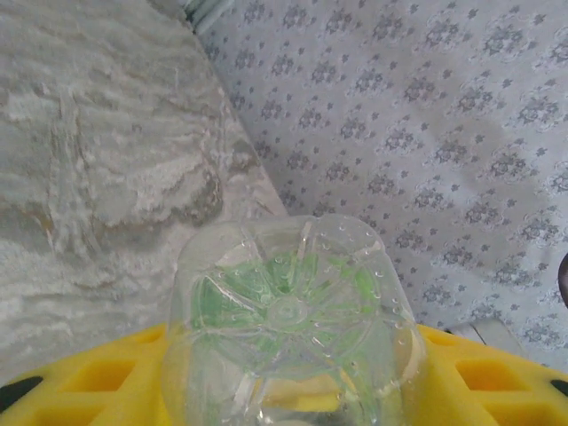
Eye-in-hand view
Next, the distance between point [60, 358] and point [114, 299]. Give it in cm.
6.8 cm
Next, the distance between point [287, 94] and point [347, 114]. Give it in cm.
12.7 cm
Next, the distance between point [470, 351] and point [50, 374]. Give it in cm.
8.3 cm
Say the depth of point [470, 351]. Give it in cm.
7.3 cm
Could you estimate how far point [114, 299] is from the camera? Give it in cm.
34.7 cm
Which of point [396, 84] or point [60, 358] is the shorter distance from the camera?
point [60, 358]
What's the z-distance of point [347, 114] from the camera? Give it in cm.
63.8 cm
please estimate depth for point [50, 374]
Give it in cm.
6.5 cm
